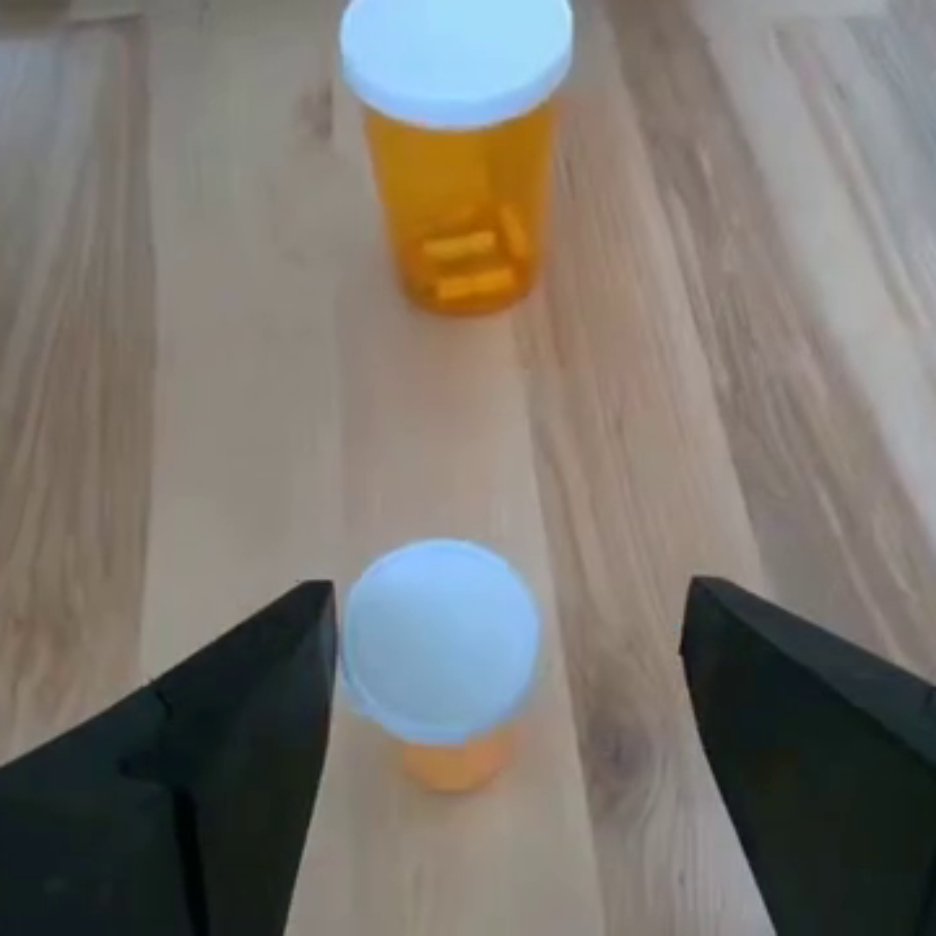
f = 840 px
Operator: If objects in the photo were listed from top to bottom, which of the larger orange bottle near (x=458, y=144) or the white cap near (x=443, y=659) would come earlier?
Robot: the larger orange bottle
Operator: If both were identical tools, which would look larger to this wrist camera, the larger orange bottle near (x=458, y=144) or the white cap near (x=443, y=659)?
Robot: the white cap
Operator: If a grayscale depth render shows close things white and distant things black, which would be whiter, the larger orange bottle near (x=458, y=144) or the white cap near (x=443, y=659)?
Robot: the white cap
